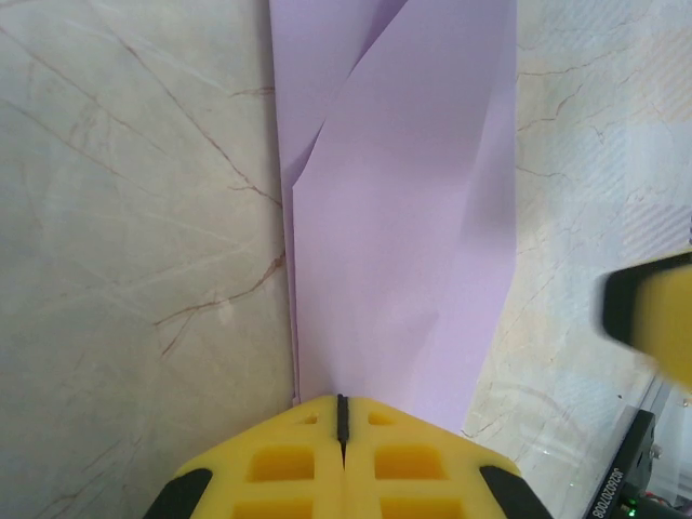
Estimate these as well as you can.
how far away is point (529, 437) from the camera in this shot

18.2 cm.

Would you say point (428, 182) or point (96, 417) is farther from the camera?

Point (428, 182).

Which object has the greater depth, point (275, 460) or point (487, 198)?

Point (487, 198).

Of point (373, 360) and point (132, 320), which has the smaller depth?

Point (132, 320).

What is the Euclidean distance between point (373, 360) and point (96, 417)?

5.9 cm.

